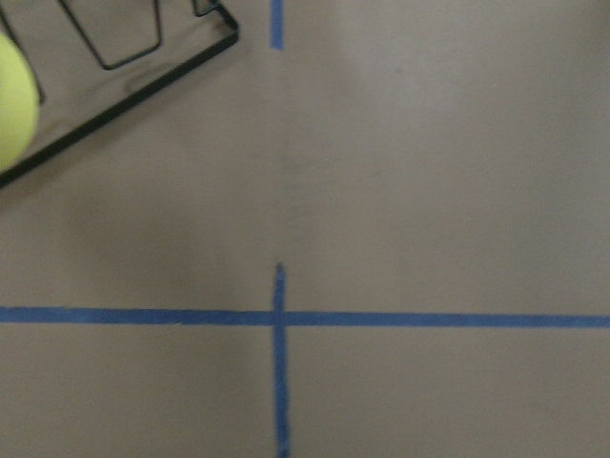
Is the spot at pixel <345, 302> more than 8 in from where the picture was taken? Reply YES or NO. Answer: YES.
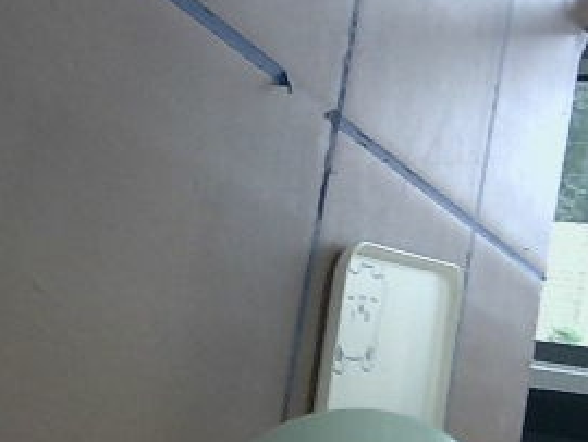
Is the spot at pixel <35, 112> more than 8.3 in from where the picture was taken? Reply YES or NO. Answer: YES.
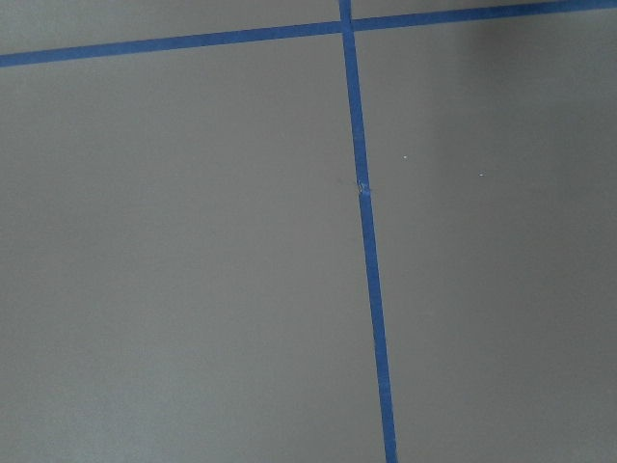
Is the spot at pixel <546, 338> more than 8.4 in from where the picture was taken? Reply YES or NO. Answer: YES.
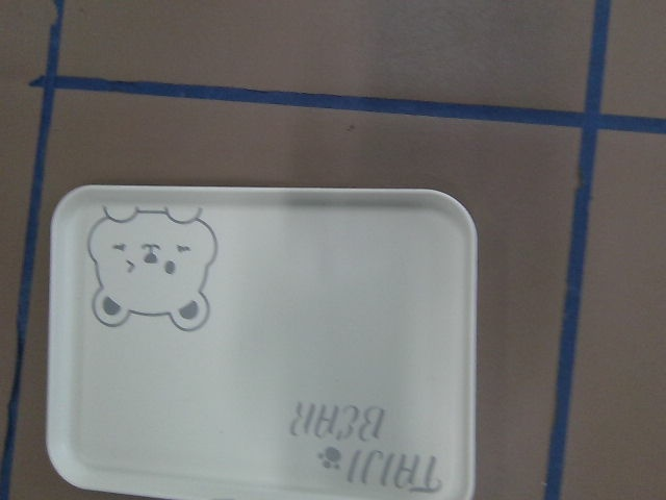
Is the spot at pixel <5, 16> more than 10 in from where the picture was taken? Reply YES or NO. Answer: YES.
